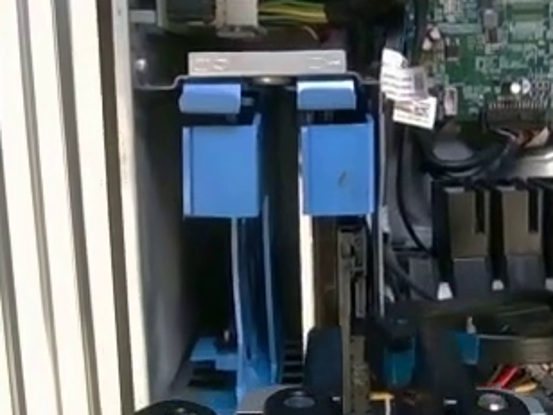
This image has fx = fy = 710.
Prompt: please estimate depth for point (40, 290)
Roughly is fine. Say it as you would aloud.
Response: thirty-nine centimetres

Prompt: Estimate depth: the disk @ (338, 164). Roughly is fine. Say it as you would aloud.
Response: twenty centimetres

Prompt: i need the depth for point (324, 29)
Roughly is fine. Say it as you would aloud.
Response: twenty-eight centimetres

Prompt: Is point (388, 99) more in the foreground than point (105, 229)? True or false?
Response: true

